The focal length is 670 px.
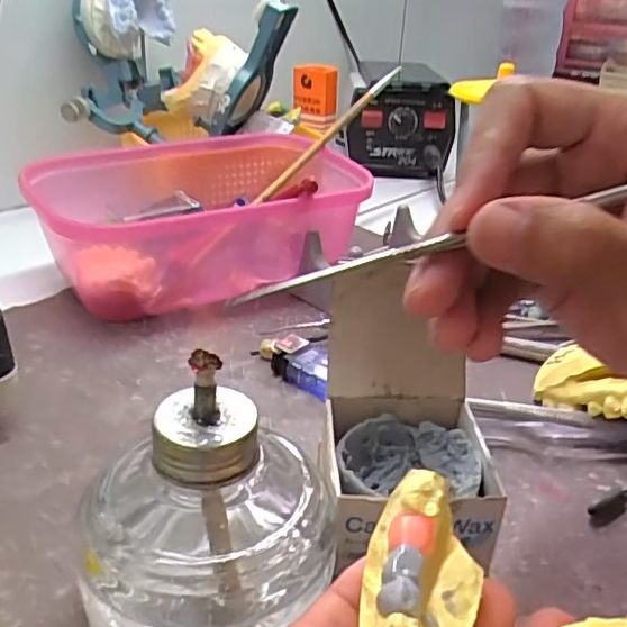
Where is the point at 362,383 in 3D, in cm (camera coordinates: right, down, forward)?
(1.8, 2.6, 25.0)

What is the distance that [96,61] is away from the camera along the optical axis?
500mm

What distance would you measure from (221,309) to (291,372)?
84mm

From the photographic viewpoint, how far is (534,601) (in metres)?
0.216

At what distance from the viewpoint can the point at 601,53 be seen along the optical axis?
3.620 ft

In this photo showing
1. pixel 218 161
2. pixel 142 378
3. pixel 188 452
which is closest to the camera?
pixel 188 452

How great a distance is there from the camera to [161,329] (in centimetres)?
35.9

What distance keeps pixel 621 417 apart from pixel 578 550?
0.068m

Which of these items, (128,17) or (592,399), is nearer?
(592,399)

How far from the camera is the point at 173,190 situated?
1.445 ft

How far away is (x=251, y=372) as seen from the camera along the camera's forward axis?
0.327 meters

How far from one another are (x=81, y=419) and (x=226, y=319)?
0.113 meters

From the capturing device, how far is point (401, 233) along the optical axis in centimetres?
45.3

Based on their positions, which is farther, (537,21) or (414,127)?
(537,21)

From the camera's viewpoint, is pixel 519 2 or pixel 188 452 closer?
pixel 188 452

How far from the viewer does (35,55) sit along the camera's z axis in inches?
19.65

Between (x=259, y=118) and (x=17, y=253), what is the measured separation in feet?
0.667

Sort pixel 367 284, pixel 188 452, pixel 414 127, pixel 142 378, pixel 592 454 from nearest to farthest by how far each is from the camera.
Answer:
pixel 188 452 < pixel 367 284 < pixel 592 454 < pixel 142 378 < pixel 414 127

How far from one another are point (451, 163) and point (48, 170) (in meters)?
0.394

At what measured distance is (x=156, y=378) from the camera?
31.8 cm

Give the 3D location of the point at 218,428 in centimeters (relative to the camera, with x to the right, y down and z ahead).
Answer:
(-2.5, 3.1, 17.7)

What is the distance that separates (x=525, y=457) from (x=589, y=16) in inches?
40.65

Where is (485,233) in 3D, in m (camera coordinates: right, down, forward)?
(0.044, -0.020, 0.169)
